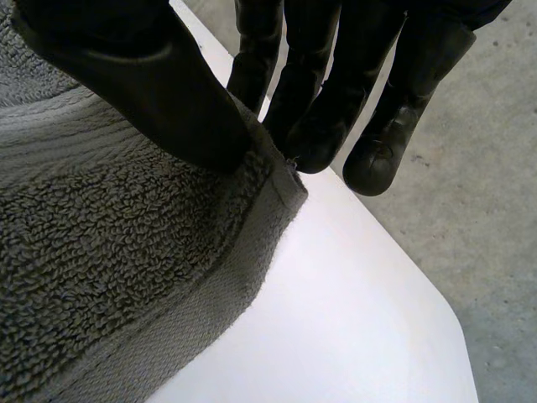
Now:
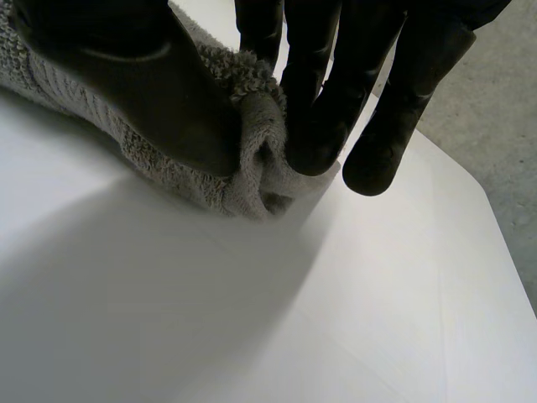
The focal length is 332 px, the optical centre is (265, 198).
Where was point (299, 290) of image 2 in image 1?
out of view
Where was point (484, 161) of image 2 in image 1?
[465, 292]
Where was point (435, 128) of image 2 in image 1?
[416, 245]
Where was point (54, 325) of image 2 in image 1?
out of view
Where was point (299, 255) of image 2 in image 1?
out of view
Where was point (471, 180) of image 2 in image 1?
[449, 315]
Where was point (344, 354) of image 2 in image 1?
out of view
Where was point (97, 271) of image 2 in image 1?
out of view
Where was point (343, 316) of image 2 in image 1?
out of view
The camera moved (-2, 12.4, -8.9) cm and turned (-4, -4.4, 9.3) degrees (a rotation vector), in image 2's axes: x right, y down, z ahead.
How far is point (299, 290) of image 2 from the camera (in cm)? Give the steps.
In image 1: out of view, so can't triangulate
Depth ≈ 15.5 cm
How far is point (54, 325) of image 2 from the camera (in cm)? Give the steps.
In image 1: out of view, so can't triangulate
Depth ≈ 9.3 cm
